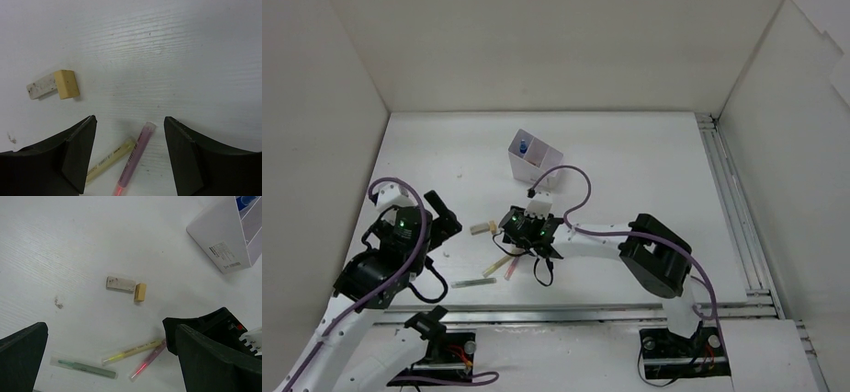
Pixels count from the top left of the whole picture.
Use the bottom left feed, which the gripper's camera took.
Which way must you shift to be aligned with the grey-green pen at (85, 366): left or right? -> left
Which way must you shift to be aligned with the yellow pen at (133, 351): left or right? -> right
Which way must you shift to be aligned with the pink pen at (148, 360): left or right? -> right
